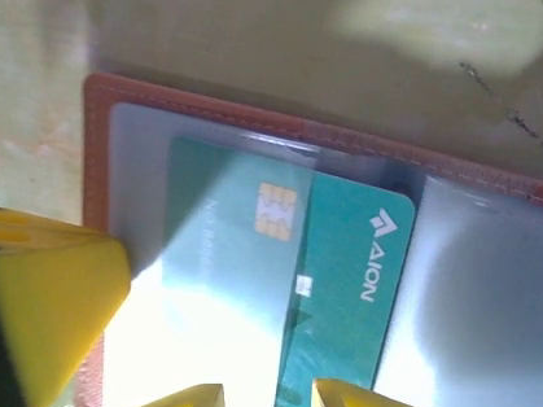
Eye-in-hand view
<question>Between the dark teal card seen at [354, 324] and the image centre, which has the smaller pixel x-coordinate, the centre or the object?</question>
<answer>the centre</answer>
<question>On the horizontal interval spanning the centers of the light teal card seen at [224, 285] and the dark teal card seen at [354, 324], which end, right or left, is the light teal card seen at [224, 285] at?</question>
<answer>left</answer>
